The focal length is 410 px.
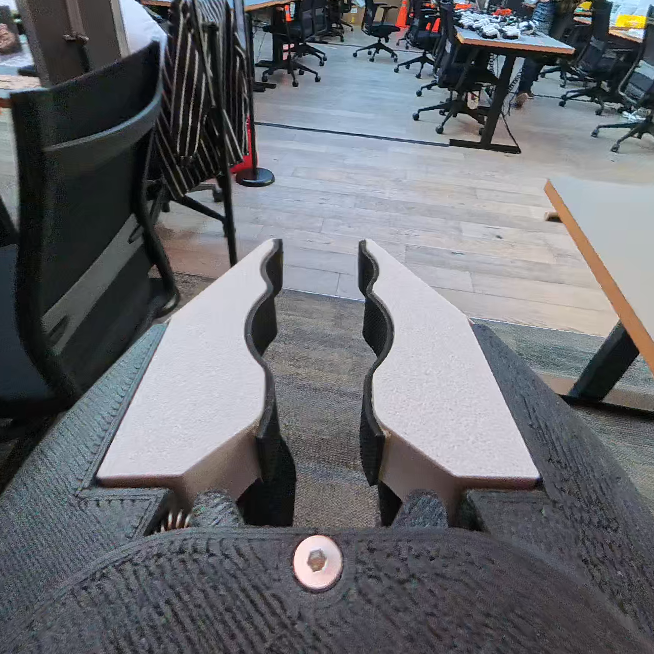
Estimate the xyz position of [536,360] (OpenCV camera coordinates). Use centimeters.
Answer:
(78.1, 10.4, 156.7)

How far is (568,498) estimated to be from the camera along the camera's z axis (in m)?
0.065

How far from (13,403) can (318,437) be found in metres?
0.781

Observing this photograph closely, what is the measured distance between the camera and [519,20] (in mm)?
3340

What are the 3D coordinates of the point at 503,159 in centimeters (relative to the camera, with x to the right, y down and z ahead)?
(137.5, -134.2, 306.7)

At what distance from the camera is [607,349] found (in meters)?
1.302

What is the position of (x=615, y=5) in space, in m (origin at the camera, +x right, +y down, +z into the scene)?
(3.526, -3.966, 4.577)

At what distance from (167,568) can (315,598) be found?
0.018m

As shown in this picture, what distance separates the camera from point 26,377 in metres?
0.792

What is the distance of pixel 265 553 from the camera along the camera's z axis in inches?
2.16

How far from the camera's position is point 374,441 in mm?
75

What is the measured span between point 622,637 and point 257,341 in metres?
0.075

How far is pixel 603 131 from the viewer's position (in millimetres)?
3764

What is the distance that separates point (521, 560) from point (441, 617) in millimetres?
13

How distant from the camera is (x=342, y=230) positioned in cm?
214.6

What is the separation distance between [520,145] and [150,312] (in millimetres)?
3457

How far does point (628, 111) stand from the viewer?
431.3 centimetres
